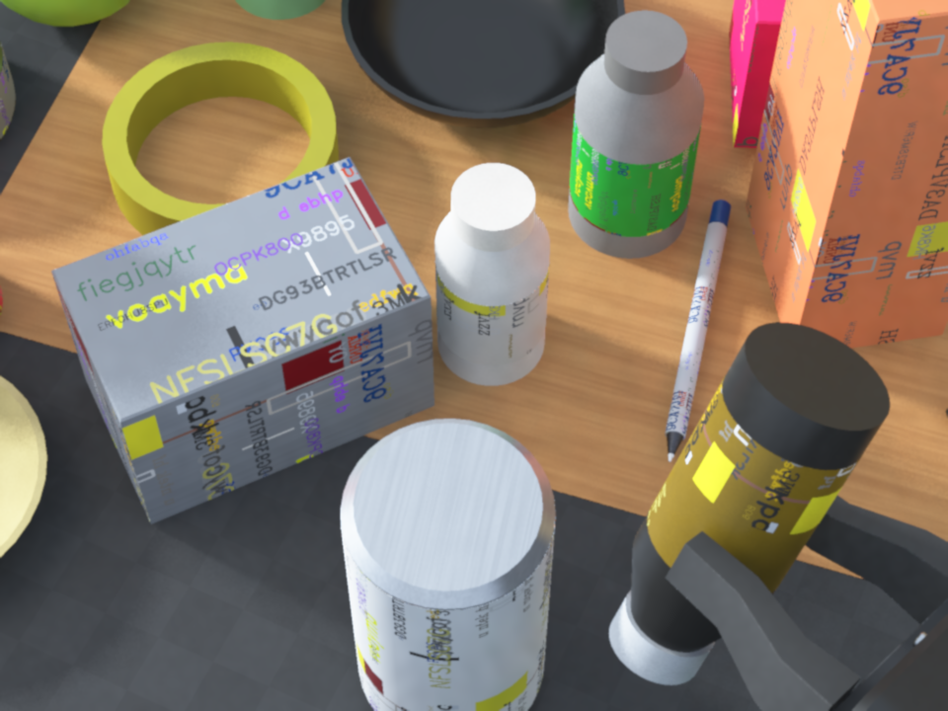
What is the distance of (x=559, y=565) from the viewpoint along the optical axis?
716mm

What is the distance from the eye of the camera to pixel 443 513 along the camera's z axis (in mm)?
590

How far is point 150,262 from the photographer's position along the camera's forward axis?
695 millimetres

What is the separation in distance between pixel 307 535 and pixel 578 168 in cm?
17.9

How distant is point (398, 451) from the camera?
1.975 feet

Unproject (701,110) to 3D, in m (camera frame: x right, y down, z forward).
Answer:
(0.087, -0.093, 0.738)

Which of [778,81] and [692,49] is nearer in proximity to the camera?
[778,81]

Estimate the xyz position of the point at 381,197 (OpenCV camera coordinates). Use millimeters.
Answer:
(-38, -66, 807)

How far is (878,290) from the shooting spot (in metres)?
0.733

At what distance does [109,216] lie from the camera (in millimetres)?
801

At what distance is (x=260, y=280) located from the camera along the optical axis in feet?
2.267

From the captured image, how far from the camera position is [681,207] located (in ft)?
2.551

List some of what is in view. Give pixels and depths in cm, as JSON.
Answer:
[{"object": "can", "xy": [449, 568], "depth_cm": 58.0}]

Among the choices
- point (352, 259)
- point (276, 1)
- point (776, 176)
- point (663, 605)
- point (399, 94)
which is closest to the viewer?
point (663, 605)

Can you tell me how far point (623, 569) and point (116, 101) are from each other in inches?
11.36

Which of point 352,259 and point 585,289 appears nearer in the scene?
point 352,259

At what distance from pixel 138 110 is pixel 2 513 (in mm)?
187

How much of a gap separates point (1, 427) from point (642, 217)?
0.261 m
